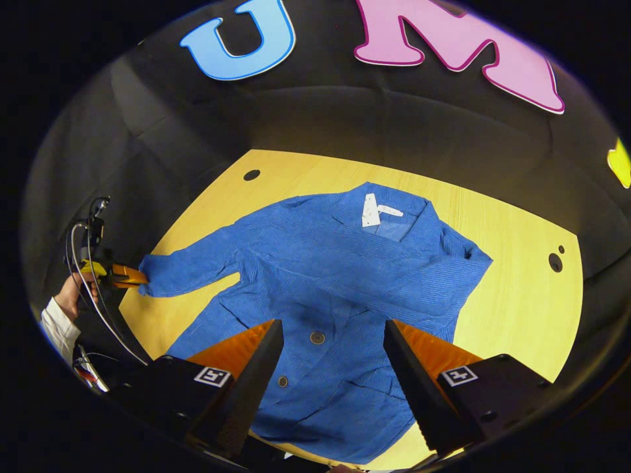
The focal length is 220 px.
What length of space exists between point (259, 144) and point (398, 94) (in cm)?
49.1

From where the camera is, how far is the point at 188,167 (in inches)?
28.71

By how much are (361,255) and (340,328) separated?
148 millimetres

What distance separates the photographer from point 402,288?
0.31 meters

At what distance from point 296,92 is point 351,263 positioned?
1.416 ft

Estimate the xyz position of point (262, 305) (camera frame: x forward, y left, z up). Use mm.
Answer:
(335, 92, -133)

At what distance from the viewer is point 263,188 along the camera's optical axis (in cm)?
54.4

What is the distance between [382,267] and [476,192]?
0.35 metres

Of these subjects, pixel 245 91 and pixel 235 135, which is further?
pixel 235 135

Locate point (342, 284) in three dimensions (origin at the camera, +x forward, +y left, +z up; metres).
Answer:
(0.338, -0.045, -0.089)

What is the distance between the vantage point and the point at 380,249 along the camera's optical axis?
1.194 feet

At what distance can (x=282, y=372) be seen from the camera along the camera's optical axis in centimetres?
25.9

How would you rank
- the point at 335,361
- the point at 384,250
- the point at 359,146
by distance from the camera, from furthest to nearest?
the point at 359,146 → the point at 384,250 → the point at 335,361

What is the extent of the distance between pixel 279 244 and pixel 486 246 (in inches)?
16.77

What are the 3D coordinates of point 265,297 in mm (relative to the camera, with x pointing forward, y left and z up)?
(343, 87, -120)

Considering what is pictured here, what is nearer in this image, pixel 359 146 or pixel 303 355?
pixel 303 355

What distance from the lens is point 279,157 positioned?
0.62 metres

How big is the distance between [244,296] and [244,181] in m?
0.39

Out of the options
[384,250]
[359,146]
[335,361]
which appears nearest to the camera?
[335,361]

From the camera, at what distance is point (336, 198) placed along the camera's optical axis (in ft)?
1.52

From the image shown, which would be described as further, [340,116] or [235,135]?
[235,135]

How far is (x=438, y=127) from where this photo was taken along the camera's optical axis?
0.30 m

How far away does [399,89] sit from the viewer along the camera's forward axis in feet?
0.86
